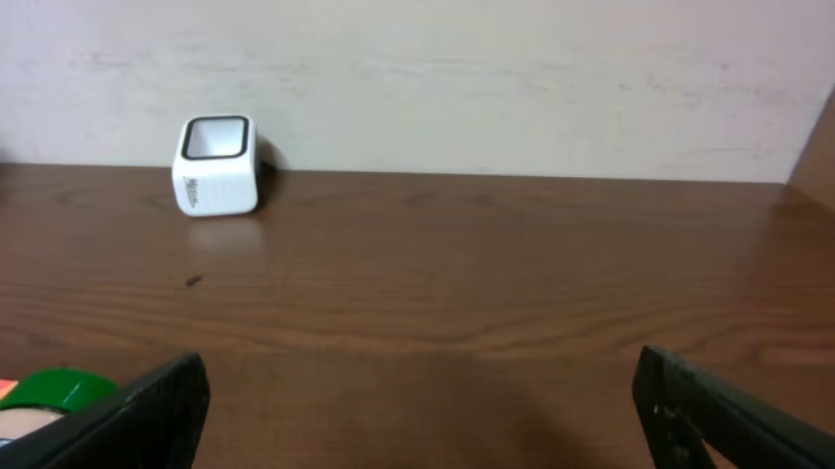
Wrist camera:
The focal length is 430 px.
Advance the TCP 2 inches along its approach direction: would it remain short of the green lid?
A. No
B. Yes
B
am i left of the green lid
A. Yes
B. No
B
